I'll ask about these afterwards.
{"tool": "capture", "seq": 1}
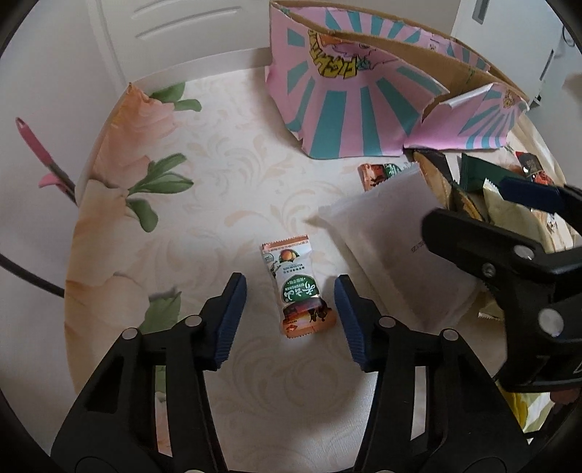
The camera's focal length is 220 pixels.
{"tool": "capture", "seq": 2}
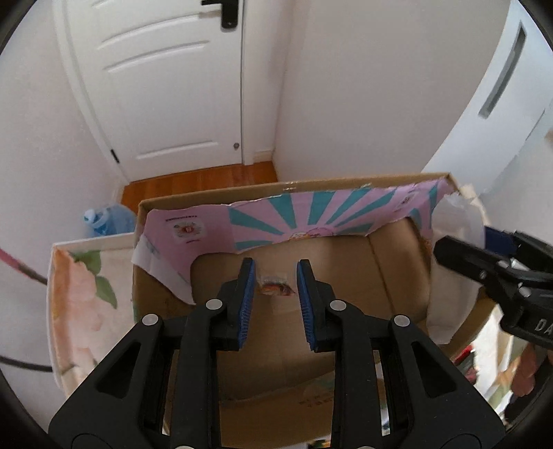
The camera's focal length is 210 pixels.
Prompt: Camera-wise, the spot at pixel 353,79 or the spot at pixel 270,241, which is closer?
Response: The spot at pixel 270,241

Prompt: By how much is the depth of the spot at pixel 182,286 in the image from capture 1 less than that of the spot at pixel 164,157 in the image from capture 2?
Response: 93.9 centimetres

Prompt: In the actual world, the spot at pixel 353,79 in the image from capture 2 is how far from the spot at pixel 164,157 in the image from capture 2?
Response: 105.0 centimetres

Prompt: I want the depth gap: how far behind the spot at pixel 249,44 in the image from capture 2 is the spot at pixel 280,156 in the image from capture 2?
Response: 47.7 centimetres

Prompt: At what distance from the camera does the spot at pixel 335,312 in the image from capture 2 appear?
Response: 7.1 centimetres

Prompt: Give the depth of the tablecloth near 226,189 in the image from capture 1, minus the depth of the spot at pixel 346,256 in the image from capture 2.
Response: -7.3 centimetres

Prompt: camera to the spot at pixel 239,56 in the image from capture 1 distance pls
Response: 22.1 centimetres

